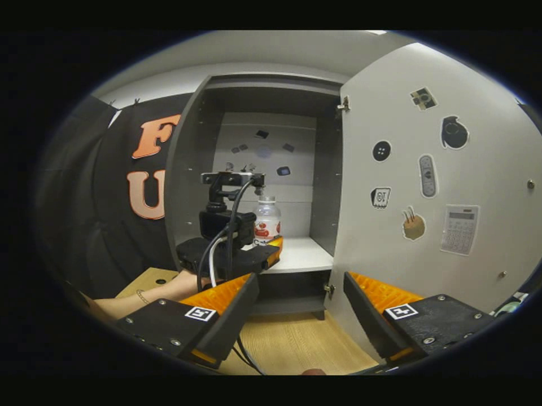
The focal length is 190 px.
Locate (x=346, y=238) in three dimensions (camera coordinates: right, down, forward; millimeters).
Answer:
(161, 86, 354)

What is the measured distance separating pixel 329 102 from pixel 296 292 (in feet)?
2.499

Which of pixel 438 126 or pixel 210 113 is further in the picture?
pixel 210 113

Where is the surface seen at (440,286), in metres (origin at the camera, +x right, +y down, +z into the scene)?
(0.177, 0.105, 0.108)

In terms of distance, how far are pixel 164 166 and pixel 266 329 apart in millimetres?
903

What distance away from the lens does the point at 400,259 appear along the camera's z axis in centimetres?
18.6

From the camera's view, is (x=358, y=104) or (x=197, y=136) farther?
(x=197, y=136)

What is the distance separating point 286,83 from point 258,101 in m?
0.145

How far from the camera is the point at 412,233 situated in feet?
0.562

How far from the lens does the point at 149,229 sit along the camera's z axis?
0.772m

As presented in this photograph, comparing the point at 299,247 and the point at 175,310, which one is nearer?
the point at 175,310

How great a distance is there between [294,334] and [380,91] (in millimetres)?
709

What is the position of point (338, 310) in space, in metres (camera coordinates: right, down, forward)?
(0.158, 0.310, 0.355)

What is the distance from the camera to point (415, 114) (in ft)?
0.503

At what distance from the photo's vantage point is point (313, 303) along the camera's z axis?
1.593 ft

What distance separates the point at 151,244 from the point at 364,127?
3.403 ft

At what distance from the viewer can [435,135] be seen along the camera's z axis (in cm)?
12.8

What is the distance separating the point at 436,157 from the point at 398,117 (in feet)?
0.346

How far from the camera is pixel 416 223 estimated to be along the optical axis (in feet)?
0.546

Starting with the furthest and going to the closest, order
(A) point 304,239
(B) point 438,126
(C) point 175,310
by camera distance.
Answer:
(A) point 304,239
(B) point 438,126
(C) point 175,310

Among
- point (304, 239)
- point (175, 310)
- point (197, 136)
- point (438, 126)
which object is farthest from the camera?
point (304, 239)

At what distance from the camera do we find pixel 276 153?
0.701 metres

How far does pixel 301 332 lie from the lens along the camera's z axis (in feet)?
1.312
